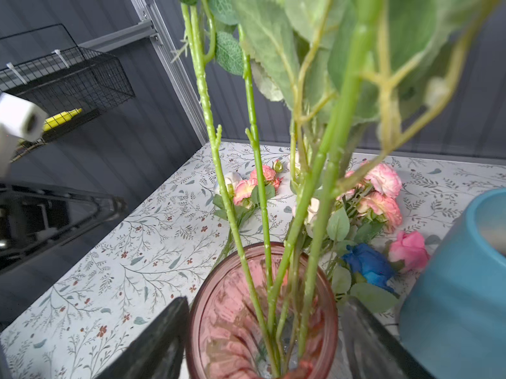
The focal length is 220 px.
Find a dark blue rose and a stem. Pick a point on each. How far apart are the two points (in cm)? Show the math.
Dark blue rose: at (365, 261), depth ~ 29.3 cm
Stem: at (361, 40), depth ~ 5.5 cm
Difference across the image ~ 16.9 cm
Depth difference = 29.3 - 5.5 = 23.8 cm
Straight-line distance = sqrt(difference across the image**2 + depth difference**2) = sqrt(16.9**2 + 23.8**2) = 29.2 cm
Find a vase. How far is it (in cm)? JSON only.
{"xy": [225, 345], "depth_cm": 14.9}
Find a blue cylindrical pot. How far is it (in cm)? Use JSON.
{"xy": [493, 313], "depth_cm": 13.8}
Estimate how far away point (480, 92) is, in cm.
38.7
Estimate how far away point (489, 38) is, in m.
0.342
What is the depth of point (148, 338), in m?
0.068
